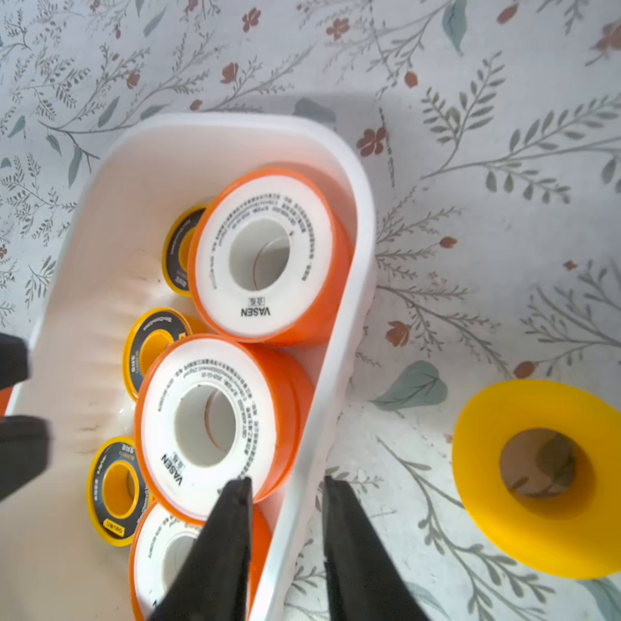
fingers to the plain yellow spool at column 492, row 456 forward along the approach axis:
0.027 meters
the plain yellow spool left-right relation to gripper:
right
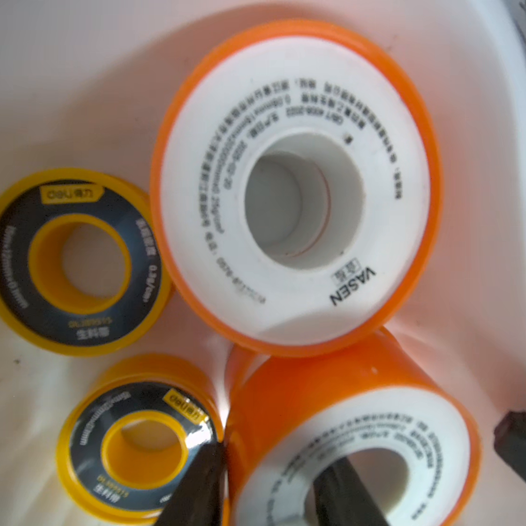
fingers to the yellow-and-black spools at column 72, row 259 forward along the approach axis:
0.035 meters
the yellow-and-black spools at column 72, row 259 left-right relation to gripper:
left
